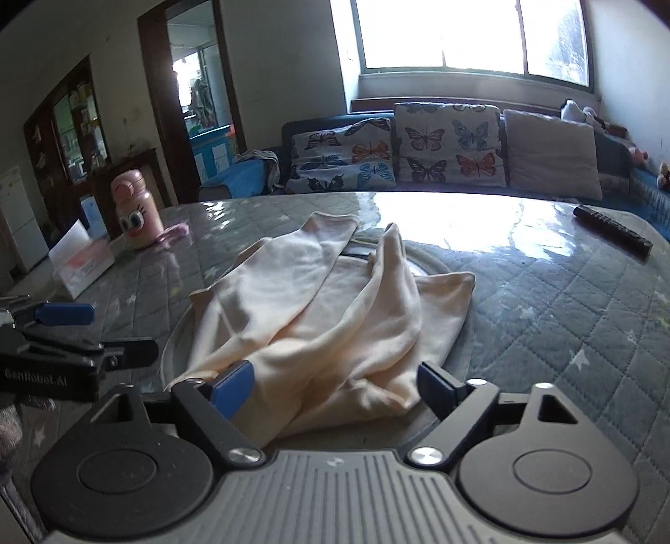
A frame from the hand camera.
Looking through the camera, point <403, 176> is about 64 in away.
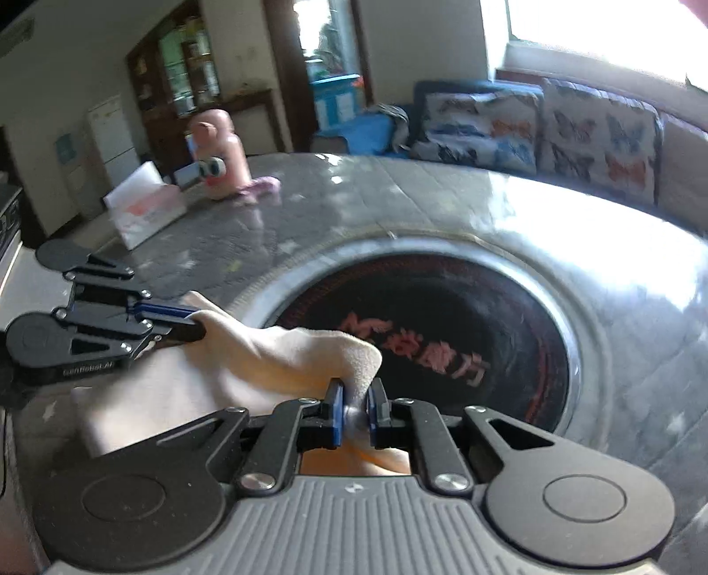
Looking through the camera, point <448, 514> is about 2 in away.
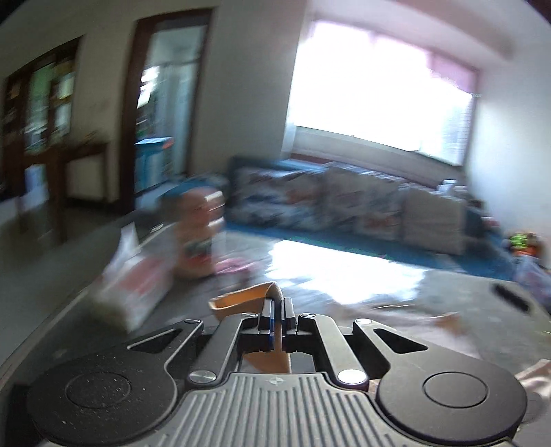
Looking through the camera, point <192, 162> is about 80 in away.
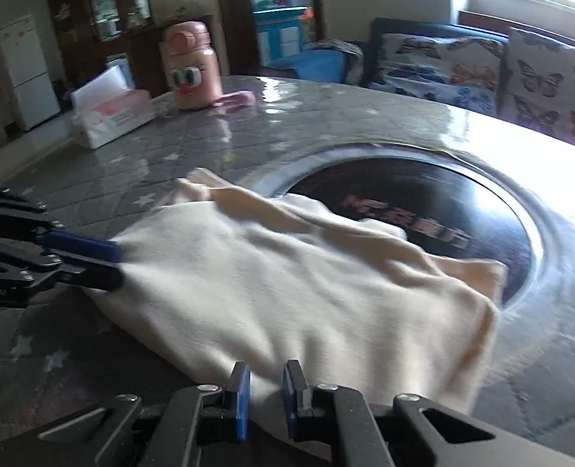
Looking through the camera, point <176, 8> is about 101 in away.
